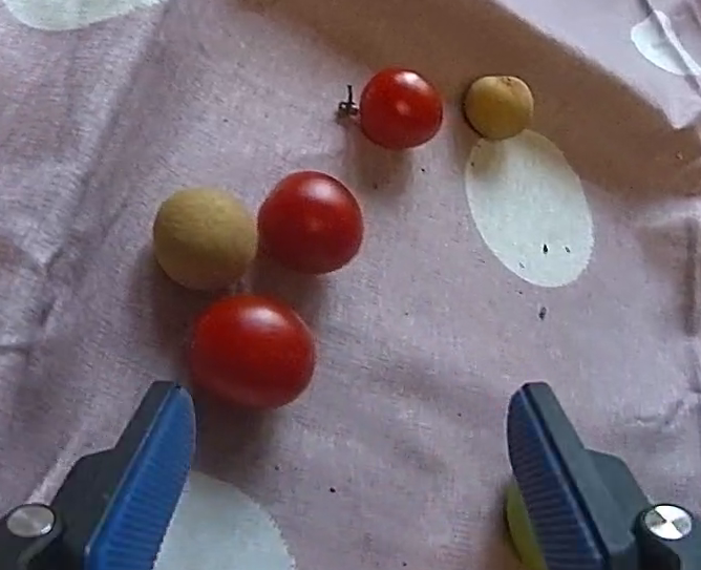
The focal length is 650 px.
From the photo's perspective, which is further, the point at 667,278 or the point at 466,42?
the point at 667,278

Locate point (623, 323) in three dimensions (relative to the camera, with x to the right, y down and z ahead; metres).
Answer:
(0.112, 0.017, 0.248)

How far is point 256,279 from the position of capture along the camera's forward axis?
0.583ft

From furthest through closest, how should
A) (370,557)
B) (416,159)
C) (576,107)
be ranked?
(576,107)
(416,159)
(370,557)

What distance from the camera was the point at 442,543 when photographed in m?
0.18

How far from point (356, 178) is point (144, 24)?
0.09 meters

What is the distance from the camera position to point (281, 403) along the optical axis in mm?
155

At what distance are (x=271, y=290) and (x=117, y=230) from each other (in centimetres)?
4.6

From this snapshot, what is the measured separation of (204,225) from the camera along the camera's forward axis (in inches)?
6.05

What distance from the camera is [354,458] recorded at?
0.17 metres

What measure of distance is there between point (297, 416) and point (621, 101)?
0.653 feet

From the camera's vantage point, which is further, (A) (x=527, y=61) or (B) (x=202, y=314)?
(A) (x=527, y=61)

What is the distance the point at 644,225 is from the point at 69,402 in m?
0.25

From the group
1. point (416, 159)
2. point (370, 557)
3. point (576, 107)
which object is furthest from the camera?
point (576, 107)

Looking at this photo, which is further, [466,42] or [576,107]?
[576,107]

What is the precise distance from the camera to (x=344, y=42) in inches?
8.76

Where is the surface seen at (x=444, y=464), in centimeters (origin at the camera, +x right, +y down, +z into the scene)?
(2.8, 5.4, 18.7)

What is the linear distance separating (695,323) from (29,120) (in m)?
0.27

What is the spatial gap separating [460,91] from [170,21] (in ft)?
0.40

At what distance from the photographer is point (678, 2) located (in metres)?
0.37

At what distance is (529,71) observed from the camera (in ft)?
0.81

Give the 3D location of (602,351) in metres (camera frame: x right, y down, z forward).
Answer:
(0.098, 0.027, 0.236)

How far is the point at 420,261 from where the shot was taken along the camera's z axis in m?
0.21
